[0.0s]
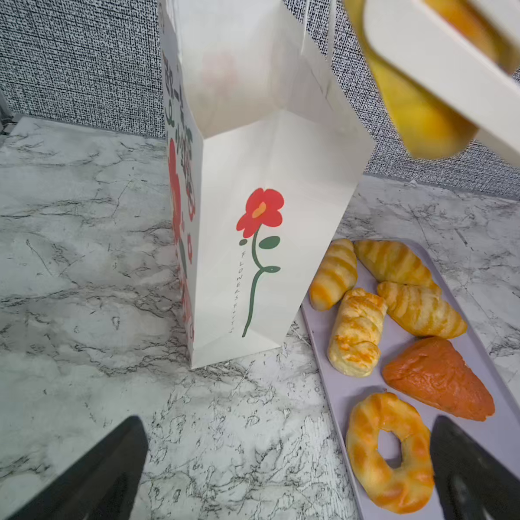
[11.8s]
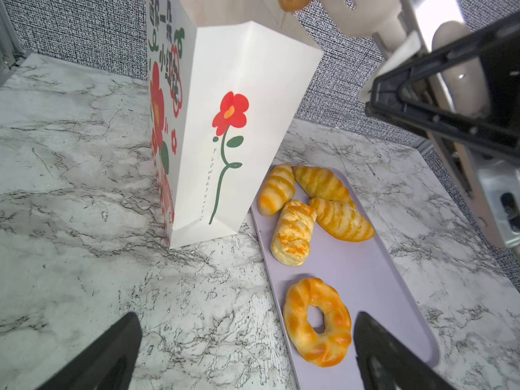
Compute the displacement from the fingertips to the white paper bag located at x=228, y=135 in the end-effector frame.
left 13 mm, then up 47 mm, then forward 143 mm
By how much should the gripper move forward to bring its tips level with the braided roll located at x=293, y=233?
226 mm
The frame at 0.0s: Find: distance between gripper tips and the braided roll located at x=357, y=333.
277 mm
